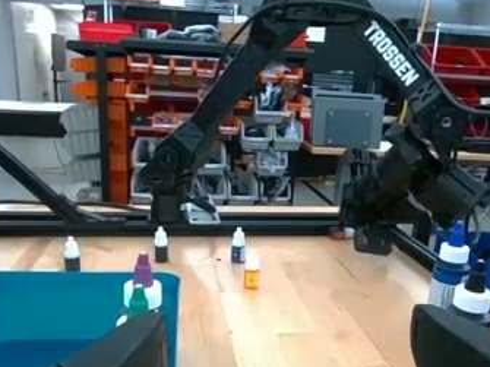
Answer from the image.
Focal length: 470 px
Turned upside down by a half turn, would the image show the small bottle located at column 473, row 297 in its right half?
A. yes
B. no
B
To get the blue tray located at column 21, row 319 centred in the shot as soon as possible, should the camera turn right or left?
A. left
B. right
A
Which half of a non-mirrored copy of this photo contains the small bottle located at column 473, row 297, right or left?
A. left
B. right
B
